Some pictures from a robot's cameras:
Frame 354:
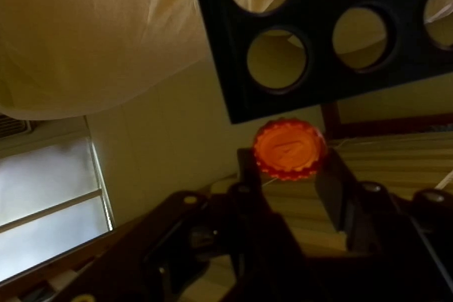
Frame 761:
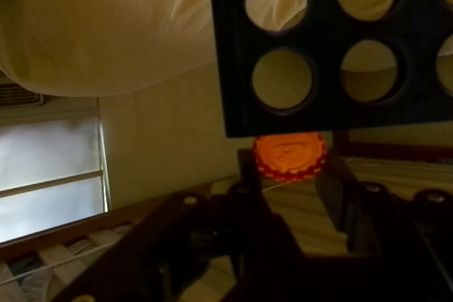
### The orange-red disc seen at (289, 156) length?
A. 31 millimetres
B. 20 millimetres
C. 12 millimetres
A.

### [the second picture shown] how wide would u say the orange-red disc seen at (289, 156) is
20 millimetres

